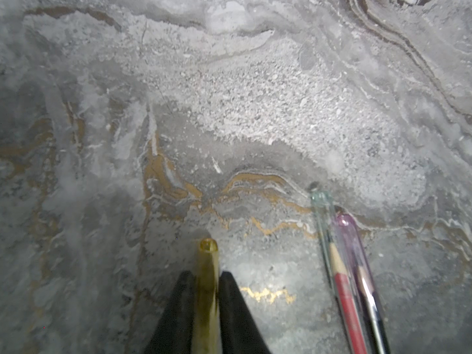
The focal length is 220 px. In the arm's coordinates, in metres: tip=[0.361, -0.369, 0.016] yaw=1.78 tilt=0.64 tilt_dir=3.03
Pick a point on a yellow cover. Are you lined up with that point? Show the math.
Yellow cover: pixel (207, 253)
Going straight down, the gripper lands at: (208, 286)
Error right in the image ~ 0.000 m
Error up in the image ~ 0.013 m
Image right, in the arm's axes = (cos(yaw), sin(yaw)) = (cos(1.78), sin(1.78)) = (-0.208, 0.978)
Image up, in the arm's axes = (-sin(yaw), cos(yaw)) = (-0.978, -0.208)
Move = error right * image right + error up * image up = 0.000 * (-0.208, 0.978) + 0.013 * (-0.978, -0.208) = (-0.013, -0.003) m
New position = tip + move = (0.361, -0.369) + (-0.013, -0.003) = (0.348, -0.372) m
Distance to move = sqrt((-0.013)**2 + (-0.003)**2) = 0.013 m
Lined up (within 0.02 m)? 0.013 < 0.02, so yes
